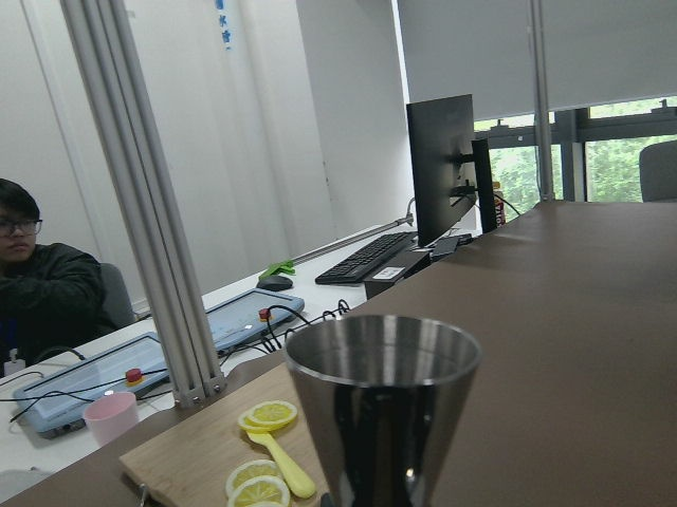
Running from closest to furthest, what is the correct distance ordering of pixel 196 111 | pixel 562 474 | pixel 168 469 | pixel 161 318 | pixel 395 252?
pixel 562 474 < pixel 168 469 < pixel 161 318 < pixel 395 252 < pixel 196 111

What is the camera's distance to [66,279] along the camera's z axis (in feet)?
4.871

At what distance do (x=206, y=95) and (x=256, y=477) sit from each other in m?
2.208

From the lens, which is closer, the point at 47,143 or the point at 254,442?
the point at 254,442

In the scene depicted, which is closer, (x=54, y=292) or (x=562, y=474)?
(x=562, y=474)

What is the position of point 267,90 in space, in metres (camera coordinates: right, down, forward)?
(-0.372, -0.861, 2.547)

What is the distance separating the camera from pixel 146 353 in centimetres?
118.9

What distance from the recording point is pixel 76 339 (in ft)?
4.845

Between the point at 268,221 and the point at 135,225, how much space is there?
2.004 m

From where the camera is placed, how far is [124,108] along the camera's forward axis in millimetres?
601

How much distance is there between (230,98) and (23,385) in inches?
67.03

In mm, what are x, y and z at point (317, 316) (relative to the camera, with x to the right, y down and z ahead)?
(-56, 158, 1297)

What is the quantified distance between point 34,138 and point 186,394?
1.875 meters

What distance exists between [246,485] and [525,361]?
385 mm

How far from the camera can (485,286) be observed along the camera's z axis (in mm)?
994

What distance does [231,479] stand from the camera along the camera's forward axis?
543 mm

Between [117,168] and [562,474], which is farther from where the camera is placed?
[117,168]

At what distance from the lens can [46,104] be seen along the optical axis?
209.0 cm

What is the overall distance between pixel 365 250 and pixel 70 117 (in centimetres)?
143.7

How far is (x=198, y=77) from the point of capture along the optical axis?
2380 millimetres

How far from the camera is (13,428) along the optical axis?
1018 millimetres

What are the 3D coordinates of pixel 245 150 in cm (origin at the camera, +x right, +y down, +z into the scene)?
(-47.8, -54.4, 252.5)

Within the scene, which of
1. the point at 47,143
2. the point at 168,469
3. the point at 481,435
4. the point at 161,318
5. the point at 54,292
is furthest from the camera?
the point at 47,143
